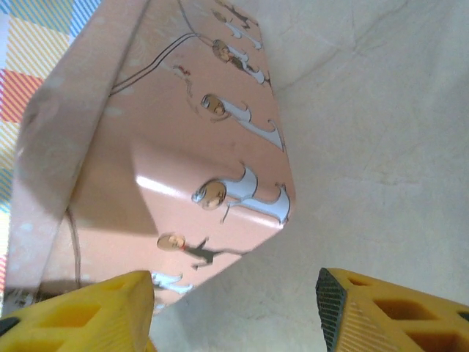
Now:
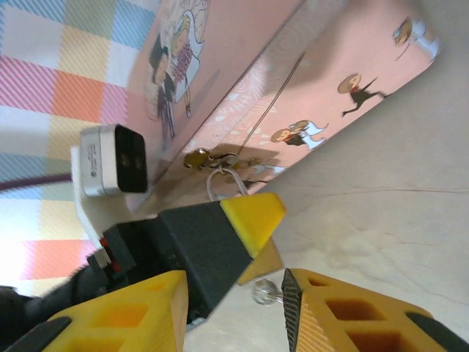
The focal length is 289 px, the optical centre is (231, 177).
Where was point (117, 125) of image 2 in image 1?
moved
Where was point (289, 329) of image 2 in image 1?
on the gripper
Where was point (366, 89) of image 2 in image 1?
moved
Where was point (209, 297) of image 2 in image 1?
moved
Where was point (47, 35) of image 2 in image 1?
out of view
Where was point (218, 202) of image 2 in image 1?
moved
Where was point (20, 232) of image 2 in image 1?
out of view
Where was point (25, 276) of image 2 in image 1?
out of view
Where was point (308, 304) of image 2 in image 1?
on the gripper
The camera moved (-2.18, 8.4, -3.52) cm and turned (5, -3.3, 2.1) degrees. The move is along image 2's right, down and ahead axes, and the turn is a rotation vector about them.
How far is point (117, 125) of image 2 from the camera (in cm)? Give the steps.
In image 1: it moved, so can't triangulate
Estimated depth ≈ 17.3 cm
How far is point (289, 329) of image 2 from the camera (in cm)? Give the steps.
In image 1: it moves with the camera, so can't triangulate
Estimated depth ≈ 8.5 cm
